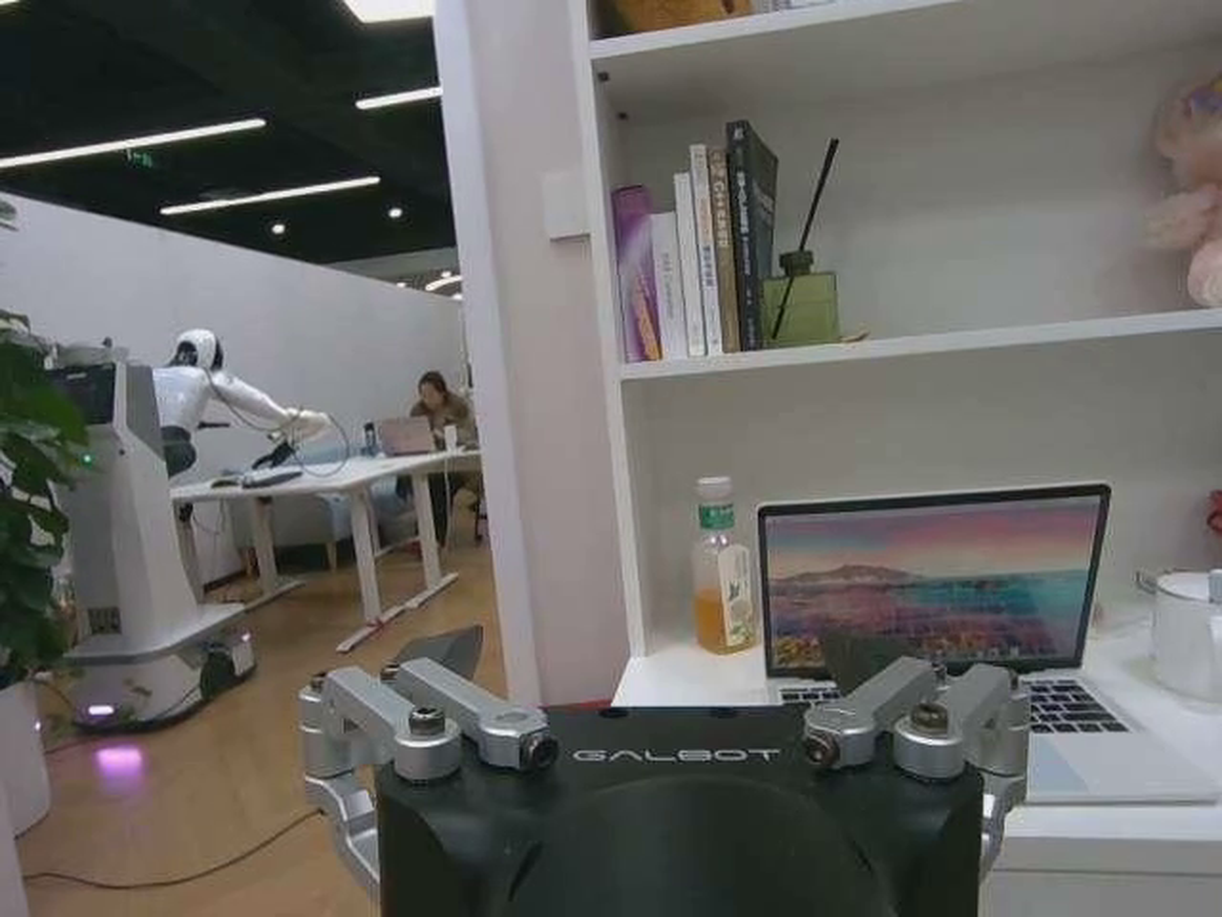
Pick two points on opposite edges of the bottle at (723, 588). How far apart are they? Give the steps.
Actual span ~ 20.4 cm
Endpoints: (717, 477), (727, 653)
Span in the image = sqrt((727 - 717)**2 + (653 - 477)**2) = 176 px
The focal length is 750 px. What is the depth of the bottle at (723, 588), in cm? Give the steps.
Depth = focal length * actual span / span in the image = 750 * 20.4 / 176 = 86.9 cm
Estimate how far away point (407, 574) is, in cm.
453.0
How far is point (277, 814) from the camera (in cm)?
201.7
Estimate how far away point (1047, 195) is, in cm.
95.8
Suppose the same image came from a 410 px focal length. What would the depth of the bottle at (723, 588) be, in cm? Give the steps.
Depth = focal length * actual span / span in the image = 410 * 20.4 / 176 = 47.5 cm
